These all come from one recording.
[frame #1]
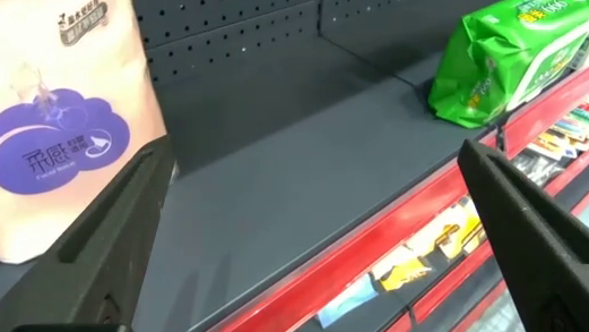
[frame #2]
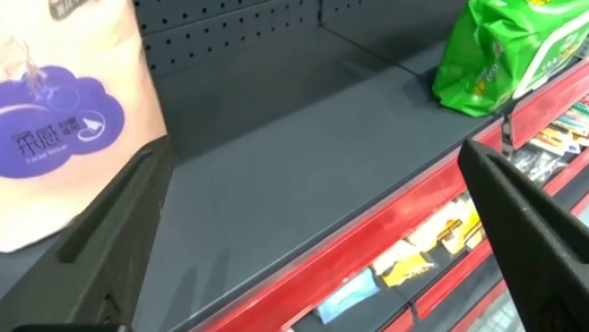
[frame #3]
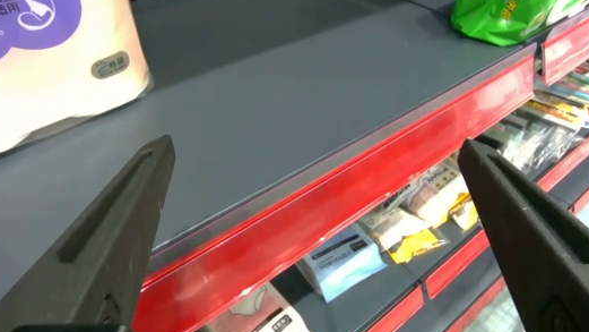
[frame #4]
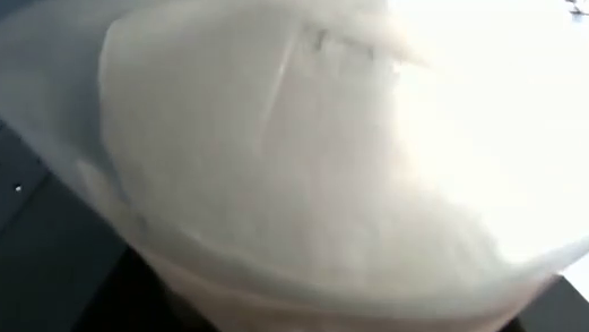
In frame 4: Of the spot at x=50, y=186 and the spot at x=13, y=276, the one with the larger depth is the spot at x=50, y=186.
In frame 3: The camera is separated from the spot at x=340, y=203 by 24.3 cm.
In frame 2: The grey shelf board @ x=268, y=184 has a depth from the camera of 33.0 cm.
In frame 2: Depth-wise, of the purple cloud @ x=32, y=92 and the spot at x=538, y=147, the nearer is the purple cloud @ x=32, y=92.
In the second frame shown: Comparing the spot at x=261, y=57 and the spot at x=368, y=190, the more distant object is the spot at x=261, y=57.
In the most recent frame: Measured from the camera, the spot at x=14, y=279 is 24.0 cm away.
